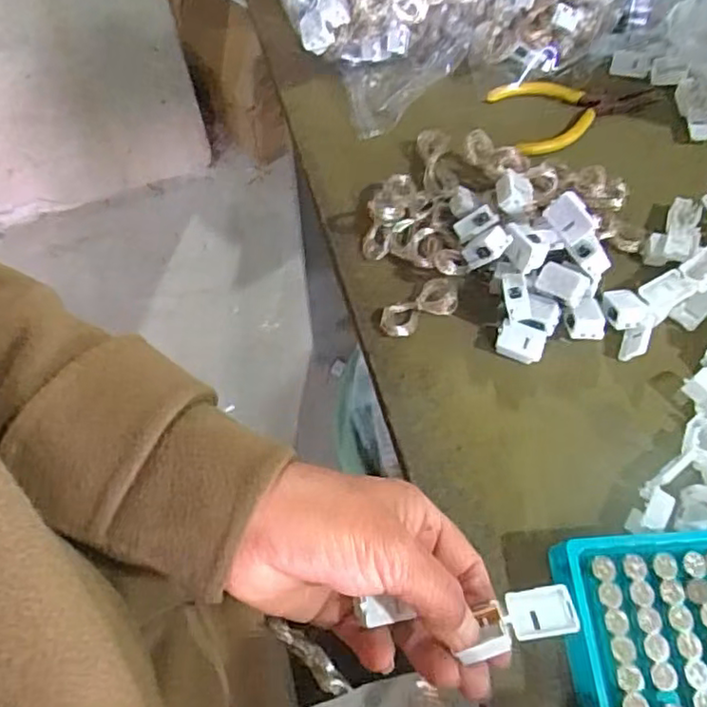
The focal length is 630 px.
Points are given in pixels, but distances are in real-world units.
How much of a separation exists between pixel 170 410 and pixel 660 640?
0.785 feet

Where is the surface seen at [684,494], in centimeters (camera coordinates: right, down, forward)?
(17.7, 7.6, 34.0)

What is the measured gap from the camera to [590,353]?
0.38 metres

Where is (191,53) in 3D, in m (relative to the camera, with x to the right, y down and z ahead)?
(-0.309, -0.572, 1.211)

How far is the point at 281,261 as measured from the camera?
3.987ft

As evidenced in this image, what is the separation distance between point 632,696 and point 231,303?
3.435 ft

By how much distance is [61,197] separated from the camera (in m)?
1.24

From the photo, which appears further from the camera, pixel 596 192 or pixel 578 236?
pixel 596 192

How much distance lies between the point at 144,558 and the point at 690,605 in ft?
0.81

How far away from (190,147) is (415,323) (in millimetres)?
1015

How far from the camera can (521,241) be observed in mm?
367

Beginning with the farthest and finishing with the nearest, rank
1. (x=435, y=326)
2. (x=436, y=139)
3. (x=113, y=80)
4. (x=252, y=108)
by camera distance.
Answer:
(x=252, y=108), (x=113, y=80), (x=436, y=139), (x=435, y=326)

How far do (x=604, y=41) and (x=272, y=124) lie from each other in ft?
2.80

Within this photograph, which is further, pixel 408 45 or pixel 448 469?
pixel 408 45

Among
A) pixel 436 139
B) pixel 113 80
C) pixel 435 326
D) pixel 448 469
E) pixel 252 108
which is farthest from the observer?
pixel 252 108

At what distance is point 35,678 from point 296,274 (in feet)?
3.46

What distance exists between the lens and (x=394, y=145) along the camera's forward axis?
448 mm

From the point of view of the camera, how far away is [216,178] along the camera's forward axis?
4.301ft

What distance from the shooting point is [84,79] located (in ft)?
3.41

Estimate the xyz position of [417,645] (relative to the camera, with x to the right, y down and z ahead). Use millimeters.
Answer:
(28, 128, 279)

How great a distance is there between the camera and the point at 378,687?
3.093 feet

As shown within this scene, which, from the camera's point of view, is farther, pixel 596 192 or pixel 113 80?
pixel 113 80

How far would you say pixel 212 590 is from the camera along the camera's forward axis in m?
0.26
